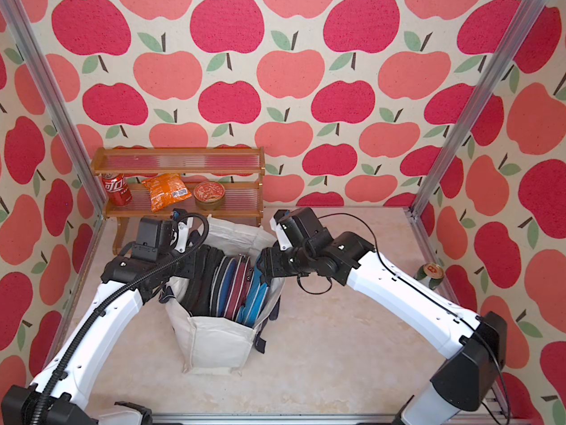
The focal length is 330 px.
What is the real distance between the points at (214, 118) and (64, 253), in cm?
63.1
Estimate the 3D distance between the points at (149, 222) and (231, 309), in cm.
32.2
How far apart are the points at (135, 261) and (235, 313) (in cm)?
31.8
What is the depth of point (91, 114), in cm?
98.5
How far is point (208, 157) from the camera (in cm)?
110.8
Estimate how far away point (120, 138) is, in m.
1.049
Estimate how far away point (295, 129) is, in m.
1.038
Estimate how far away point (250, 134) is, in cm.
104.8
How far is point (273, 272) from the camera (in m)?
0.688
